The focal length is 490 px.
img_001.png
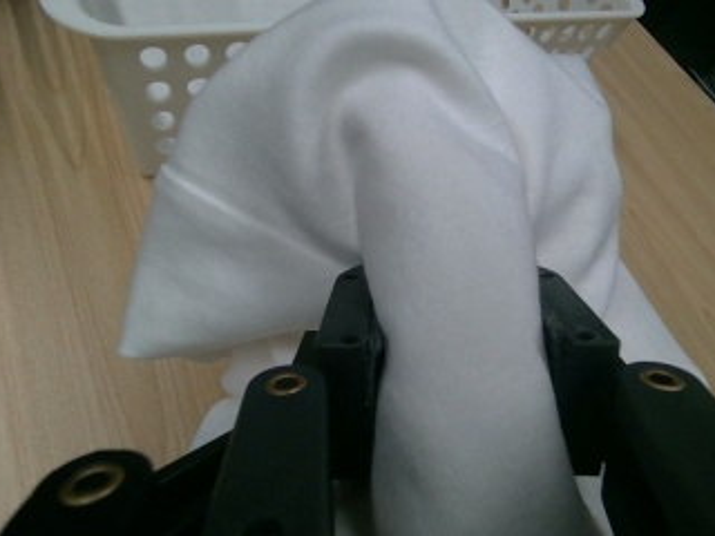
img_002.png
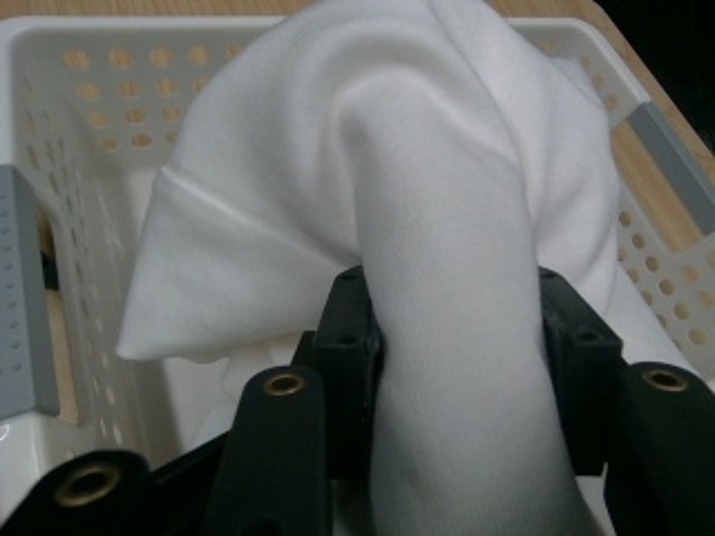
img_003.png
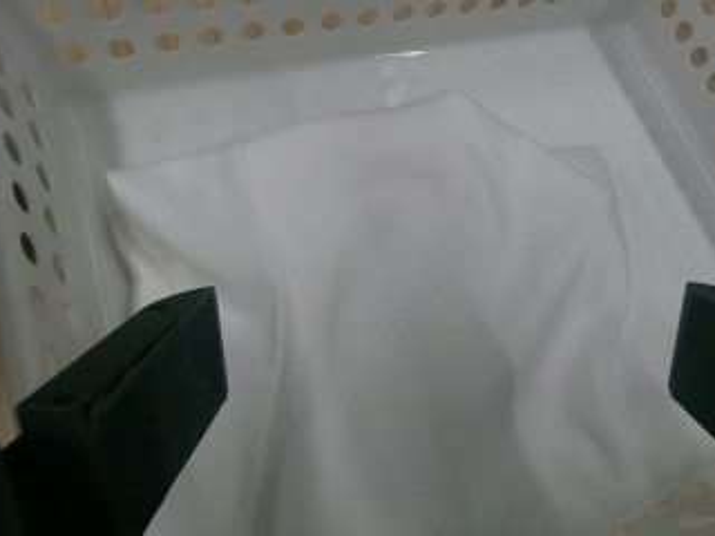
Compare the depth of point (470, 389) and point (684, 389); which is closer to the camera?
Point (684, 389).
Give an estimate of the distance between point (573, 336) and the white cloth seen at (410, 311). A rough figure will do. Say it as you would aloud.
Two inches.
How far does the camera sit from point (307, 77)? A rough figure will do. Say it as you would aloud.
Eight inches.
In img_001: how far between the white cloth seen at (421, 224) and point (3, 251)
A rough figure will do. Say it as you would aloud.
Eight inches.
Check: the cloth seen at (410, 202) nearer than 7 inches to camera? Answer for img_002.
Yes.
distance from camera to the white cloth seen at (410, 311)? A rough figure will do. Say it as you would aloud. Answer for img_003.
Five inches.
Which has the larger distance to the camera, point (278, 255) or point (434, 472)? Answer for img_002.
Point (278, 255).
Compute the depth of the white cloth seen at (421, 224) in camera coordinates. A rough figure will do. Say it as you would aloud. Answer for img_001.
Three inches.
